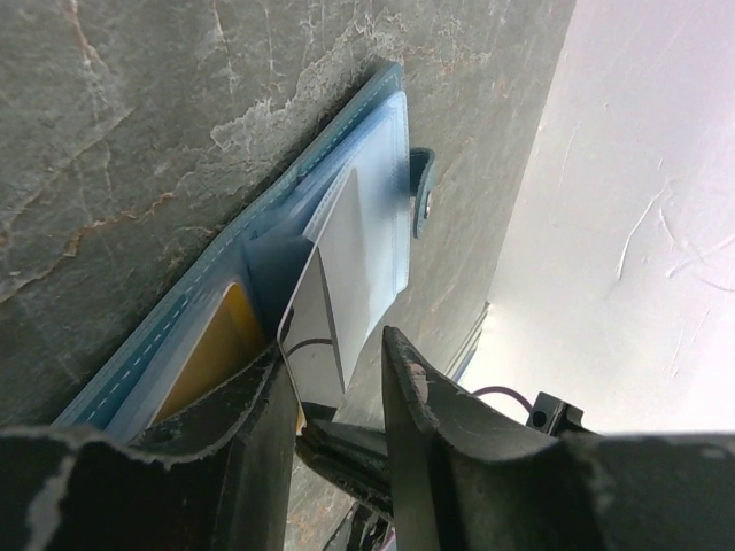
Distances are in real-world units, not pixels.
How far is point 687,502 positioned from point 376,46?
0.476 ft

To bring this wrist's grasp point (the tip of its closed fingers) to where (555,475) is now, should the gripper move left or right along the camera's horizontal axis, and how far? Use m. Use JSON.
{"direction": "right", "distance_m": 0.023}

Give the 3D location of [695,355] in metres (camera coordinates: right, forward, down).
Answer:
(0.384, 0.596, 0.094)

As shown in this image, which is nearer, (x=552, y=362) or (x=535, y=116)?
(x=535, y=116)

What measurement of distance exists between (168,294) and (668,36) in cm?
59.2

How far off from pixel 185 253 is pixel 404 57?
0.110 m

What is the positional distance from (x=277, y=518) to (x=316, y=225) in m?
0.065

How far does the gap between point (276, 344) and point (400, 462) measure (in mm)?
42

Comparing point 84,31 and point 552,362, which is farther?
point 552,362

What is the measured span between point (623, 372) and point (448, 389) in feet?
2.071

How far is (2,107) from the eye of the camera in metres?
0.062

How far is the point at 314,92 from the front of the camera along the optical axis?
12.7 centimetres

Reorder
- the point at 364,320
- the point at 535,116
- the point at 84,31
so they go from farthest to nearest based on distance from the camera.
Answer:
the point at 535,116
the point at 364,320
the point at 84,31

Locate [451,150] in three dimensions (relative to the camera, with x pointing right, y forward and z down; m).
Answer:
(0.044, 0.265, -0.066)

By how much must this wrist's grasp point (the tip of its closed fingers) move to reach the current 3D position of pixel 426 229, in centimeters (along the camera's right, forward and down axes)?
(4.1, 12.1, -4.4)

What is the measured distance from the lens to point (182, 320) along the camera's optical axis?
0.101 m

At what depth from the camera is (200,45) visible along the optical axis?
3.48 inches

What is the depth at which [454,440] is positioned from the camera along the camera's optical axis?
0.224 ft

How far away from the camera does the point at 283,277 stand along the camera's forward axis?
119 mm

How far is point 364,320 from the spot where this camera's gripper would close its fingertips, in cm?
2.7

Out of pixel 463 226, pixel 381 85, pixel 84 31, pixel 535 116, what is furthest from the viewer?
pixel 535 116

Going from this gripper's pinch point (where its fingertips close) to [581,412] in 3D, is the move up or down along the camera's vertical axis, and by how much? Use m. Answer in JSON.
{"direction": "down", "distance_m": 0.032}

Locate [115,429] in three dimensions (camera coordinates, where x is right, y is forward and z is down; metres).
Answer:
(-0.048, 0.091, 0.029)

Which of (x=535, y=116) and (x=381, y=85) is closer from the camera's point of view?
(x=381, y=85)

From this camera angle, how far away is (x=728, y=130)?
1.698ft

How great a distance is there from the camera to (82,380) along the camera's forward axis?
0.088m

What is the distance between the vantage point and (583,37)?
541 mm
